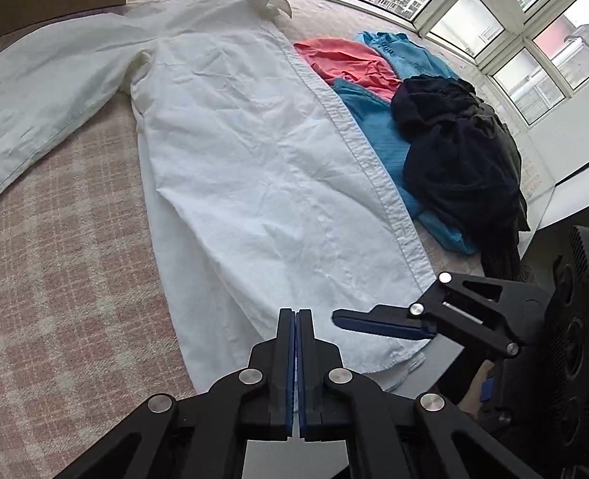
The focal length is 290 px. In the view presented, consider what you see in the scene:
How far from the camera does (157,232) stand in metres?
0.20

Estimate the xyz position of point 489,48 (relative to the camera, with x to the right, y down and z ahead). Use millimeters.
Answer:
(1044, -1026, 1068)

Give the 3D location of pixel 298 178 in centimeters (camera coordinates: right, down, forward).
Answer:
(0.3, -5.3, 25.5)

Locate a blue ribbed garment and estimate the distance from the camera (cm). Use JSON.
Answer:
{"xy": [377, 131], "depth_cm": 33.7}

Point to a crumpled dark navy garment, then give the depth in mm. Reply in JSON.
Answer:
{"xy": [458, 151], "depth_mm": 315}

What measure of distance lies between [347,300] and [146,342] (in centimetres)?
15.3

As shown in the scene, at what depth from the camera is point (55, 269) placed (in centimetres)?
15.4

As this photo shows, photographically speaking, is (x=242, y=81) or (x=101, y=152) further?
(x=242, y=81)

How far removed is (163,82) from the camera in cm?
22.0

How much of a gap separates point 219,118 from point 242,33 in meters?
0.19

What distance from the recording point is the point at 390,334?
5.84 inches

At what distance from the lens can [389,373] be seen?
22.6 cm

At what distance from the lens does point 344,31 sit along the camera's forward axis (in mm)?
505

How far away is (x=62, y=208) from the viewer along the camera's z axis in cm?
17.1

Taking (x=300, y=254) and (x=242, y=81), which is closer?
(x=300, y=254)

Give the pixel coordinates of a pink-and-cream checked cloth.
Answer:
[39, 279]

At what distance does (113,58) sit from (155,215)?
0.17m

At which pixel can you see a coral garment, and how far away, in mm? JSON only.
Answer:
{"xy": [343, 59], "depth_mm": 411}

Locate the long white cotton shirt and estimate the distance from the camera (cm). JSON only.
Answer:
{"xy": [253, 183], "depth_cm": 23.2}

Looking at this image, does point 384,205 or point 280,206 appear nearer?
point 280,206

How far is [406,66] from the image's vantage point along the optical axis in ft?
1.48

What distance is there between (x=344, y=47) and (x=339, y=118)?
0.22 meters
